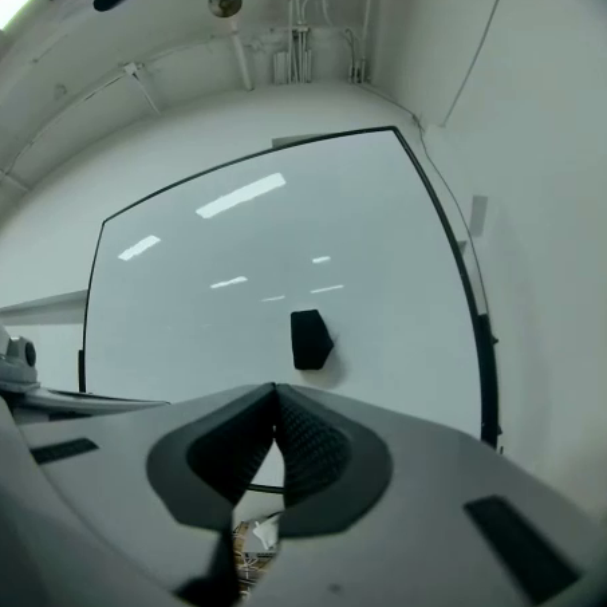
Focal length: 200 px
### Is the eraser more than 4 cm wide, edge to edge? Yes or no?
Yes

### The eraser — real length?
Approximately 11.0 cm.

